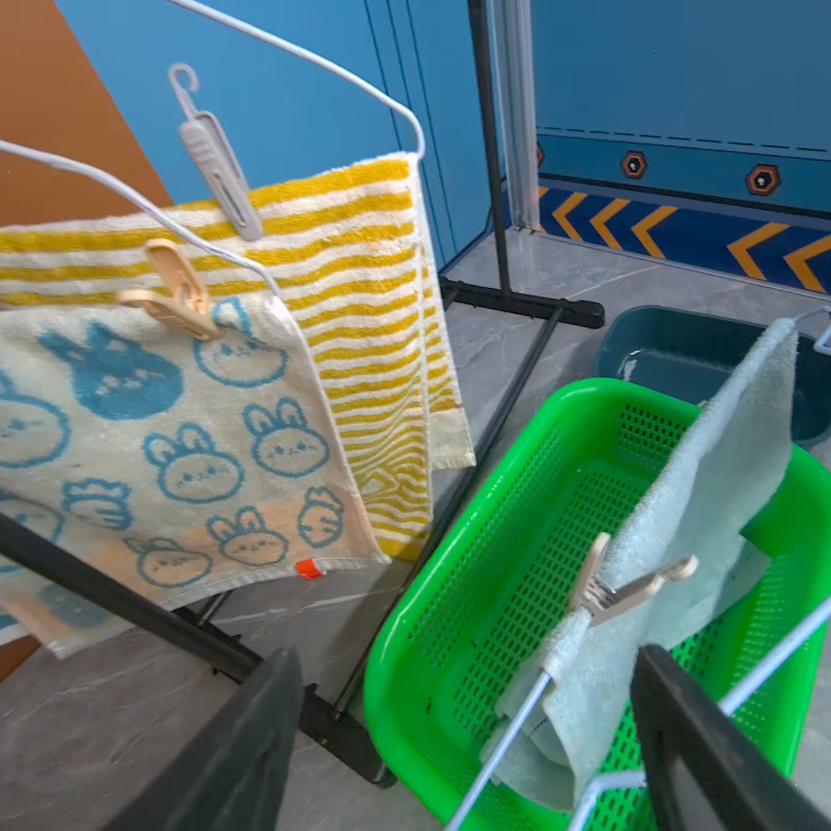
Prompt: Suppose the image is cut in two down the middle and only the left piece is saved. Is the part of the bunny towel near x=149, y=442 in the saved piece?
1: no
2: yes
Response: 2

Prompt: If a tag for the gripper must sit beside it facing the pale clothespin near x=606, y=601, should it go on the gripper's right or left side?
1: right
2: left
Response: 1

